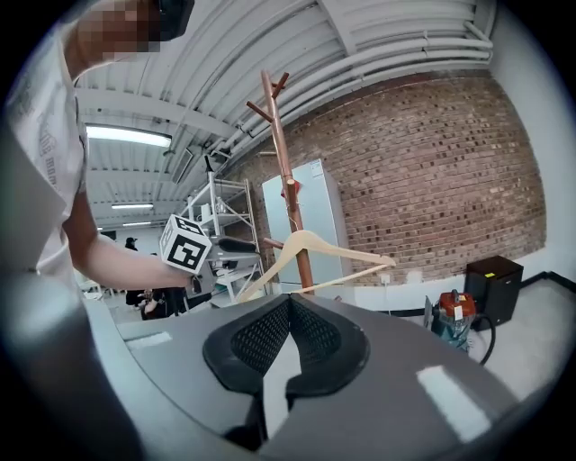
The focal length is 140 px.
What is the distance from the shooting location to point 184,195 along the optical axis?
143.48 inches

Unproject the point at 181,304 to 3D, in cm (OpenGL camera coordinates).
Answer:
(-126.2, -92.2, -118.9)

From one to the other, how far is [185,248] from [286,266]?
36.16 inches

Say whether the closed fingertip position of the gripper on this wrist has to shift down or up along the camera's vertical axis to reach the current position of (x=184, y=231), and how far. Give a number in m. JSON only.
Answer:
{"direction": "up", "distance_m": 0.043}

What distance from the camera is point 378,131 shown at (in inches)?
41.44

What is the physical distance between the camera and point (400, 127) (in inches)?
36.47

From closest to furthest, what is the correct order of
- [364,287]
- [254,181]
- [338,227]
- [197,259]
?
[197,259] → [338,227] → [364,287] → [254,181]

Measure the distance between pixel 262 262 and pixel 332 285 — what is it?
142.1 cm

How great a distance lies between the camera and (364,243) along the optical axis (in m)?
1.250

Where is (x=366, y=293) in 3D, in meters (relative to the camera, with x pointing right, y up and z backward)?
(0.804, -0.723, -1.231)

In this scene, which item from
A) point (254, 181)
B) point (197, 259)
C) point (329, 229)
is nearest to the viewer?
point (197, 259)

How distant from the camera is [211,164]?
2.160 meters

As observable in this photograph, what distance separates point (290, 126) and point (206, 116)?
47.12 inches

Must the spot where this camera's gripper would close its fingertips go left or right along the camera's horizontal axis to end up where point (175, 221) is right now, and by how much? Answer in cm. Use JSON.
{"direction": "left", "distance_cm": 18.7}

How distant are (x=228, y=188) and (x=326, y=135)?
1482 mm

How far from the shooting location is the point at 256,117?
1.351m

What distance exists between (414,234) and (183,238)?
5.007ft

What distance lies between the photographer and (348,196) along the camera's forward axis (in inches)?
51.19

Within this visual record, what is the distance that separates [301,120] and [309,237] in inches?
71.40

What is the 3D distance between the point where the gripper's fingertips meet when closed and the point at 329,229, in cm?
76.6

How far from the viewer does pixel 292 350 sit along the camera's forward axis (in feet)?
1.899

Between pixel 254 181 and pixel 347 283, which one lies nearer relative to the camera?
pixel 347 283

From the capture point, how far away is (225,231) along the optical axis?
2.535 m

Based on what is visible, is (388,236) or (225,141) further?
(225,141)

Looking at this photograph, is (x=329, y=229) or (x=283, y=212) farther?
(x=283, y=212)

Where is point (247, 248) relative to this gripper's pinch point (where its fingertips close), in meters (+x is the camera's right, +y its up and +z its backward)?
(-0.101, -0.006, -0.222)

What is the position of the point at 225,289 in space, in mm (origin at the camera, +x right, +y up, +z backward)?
(-1175, -1164, -2193)
